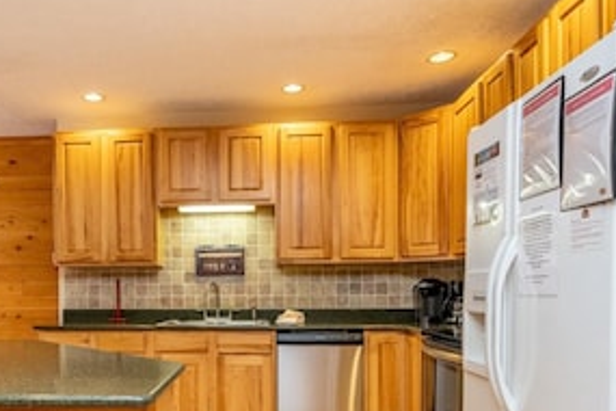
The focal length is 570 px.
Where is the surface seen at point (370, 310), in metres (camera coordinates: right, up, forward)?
(0.46, -0.85, 4.55)

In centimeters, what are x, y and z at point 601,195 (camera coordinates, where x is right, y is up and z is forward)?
(65, 0, 144)

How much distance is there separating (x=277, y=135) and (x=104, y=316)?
200 cm

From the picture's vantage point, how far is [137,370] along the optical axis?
4.91 feet

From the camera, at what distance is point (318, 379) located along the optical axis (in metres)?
3.86

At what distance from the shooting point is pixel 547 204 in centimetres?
169

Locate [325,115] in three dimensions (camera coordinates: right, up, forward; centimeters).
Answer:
(8, 66, 468)

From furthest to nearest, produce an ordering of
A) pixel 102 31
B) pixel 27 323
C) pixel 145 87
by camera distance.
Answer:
1. pixel 27 323
2. pixel 145 87
3. pixel 102 31

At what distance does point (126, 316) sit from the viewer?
4398mm

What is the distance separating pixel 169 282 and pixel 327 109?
182cm

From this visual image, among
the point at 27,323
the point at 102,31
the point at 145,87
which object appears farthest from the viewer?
the point at 27,323

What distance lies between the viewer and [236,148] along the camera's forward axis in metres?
4.31

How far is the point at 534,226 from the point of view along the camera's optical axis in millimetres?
1742

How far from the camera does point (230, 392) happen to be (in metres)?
3.80

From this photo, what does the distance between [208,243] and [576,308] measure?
3.36m

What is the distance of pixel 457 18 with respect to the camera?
3.22 m

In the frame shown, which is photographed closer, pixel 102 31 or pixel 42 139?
pixel 102 31

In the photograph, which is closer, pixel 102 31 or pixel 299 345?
pixel 102 31

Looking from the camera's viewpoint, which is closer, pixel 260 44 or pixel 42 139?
pixel 260 44

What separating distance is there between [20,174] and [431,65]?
3474 millimetres

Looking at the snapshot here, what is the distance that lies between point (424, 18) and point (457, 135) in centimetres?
94

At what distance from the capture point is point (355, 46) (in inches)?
137

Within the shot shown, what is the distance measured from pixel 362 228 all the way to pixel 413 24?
1508mm
